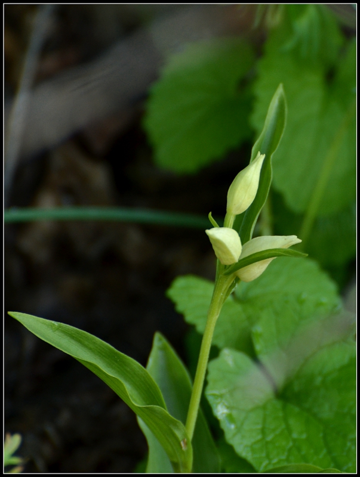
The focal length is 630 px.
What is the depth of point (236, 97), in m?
0.369
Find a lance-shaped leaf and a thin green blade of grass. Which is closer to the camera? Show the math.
Lance-shaped leaf: pixel (120, 381), depth: about 20.3 cm
Thin green blade of grass: pixel (107, 215), depth: about 32.7 cm
Depths: 20.3 < 32.7
Answer: lance-shaped leaf
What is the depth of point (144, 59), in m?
0.418
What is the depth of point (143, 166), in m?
0.444
